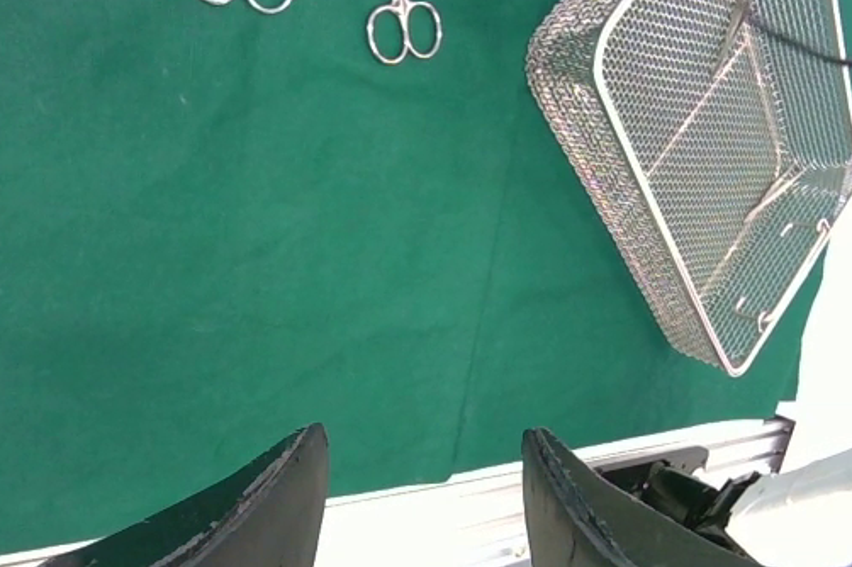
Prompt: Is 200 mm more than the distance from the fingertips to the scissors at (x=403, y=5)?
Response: nope

